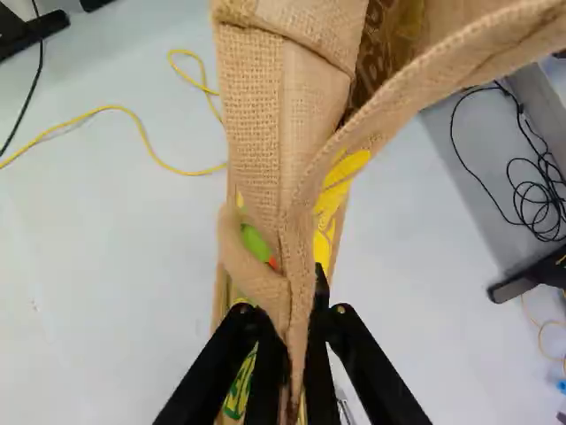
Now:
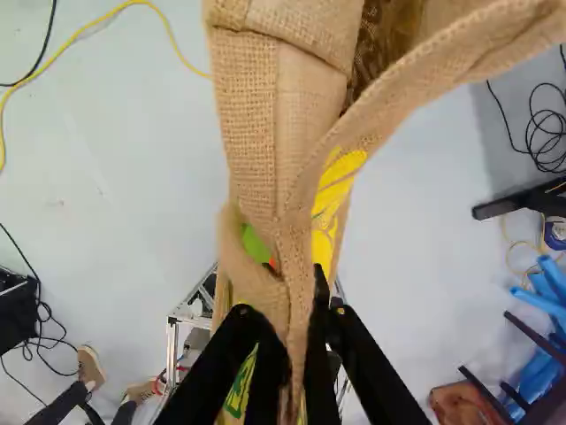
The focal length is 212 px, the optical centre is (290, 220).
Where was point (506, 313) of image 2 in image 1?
[559, 415]
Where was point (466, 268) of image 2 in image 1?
[501, 365]
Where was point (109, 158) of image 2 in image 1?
[53, 264]
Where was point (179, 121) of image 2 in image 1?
[145, 218]
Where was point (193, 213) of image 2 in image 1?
[150, 328]
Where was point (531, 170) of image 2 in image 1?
[531, 241]
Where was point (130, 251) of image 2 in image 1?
[61, 387]
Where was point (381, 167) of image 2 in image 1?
[377, 253]
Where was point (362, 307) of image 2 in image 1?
out of view
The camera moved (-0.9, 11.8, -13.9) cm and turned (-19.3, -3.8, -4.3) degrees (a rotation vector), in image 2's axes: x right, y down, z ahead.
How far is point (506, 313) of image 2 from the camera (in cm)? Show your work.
Match in image 1: (559, 415)
Lens distortion: too large to triangulate
Depth by eye ~ 115.3 cm
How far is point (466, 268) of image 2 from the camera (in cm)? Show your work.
Match in image 1: (501, 365)
Lens distortion: too large to triangulate
Depth by eye ~ 110.1 cm
